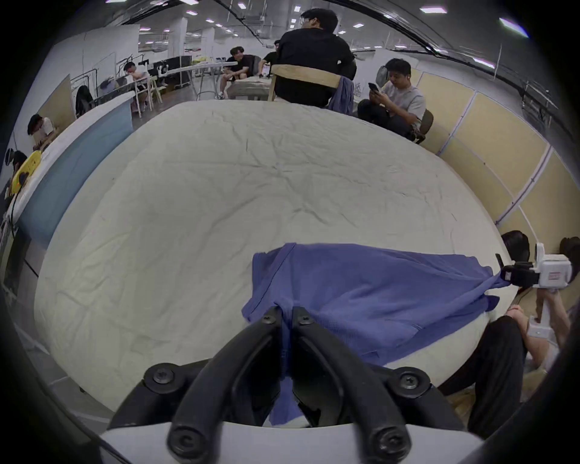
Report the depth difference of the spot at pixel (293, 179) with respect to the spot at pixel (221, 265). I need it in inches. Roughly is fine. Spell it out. five inches
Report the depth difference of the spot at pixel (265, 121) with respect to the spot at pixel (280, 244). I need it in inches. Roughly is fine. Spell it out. eleven inches
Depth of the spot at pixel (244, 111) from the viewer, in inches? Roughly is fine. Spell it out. twenty-three inches
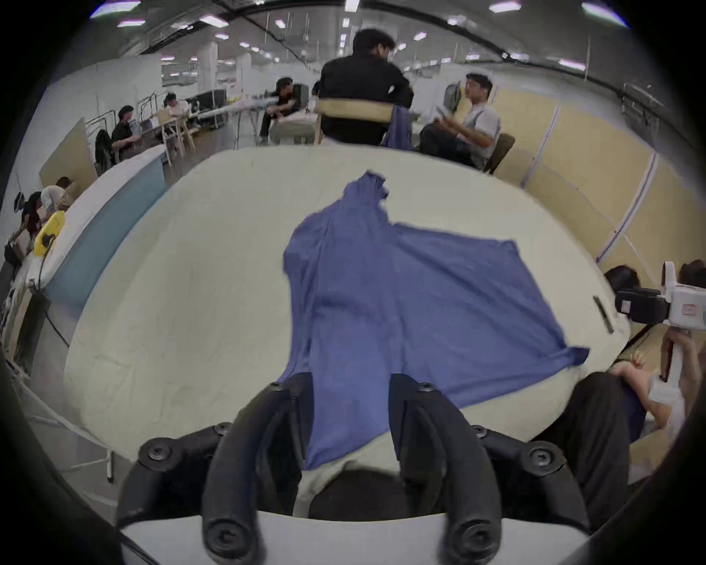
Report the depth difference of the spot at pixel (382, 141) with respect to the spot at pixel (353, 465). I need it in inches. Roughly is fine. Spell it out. thirty-two inches
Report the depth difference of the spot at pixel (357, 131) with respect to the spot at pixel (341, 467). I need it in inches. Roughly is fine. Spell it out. thirty-one inches
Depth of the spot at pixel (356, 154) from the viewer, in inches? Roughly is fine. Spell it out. thirty-one inches
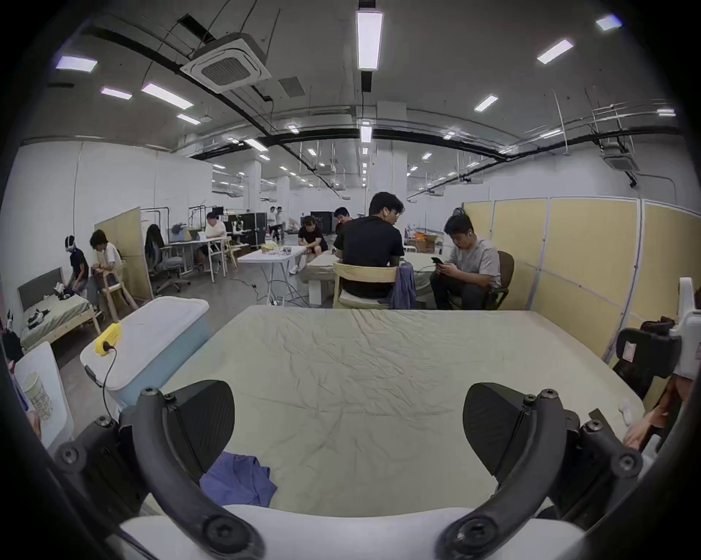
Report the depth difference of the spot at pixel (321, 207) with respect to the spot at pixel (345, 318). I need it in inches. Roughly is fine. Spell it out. two hundred sixty-three inches
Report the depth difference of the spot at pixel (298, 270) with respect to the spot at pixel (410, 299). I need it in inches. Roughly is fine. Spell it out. one hundred two inches
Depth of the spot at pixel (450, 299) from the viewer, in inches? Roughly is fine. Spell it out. sixty-six inches
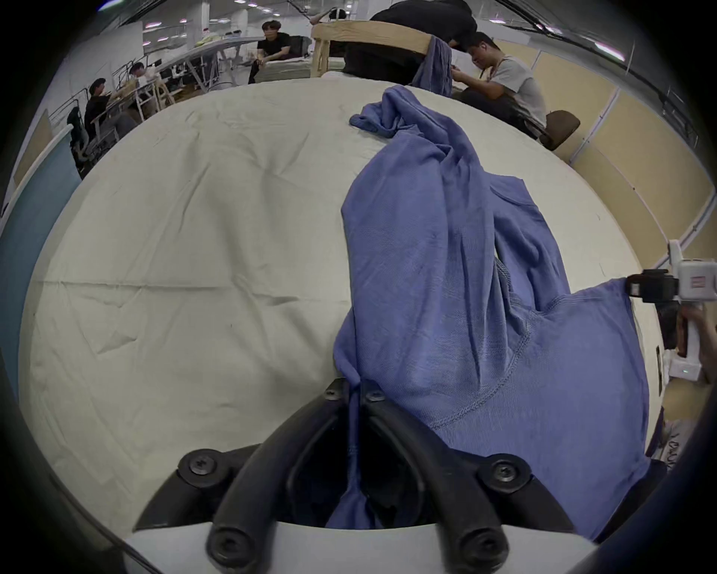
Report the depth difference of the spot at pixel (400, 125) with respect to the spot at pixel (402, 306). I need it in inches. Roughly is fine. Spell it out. three inches
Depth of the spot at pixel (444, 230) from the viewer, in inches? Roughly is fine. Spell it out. seven inches
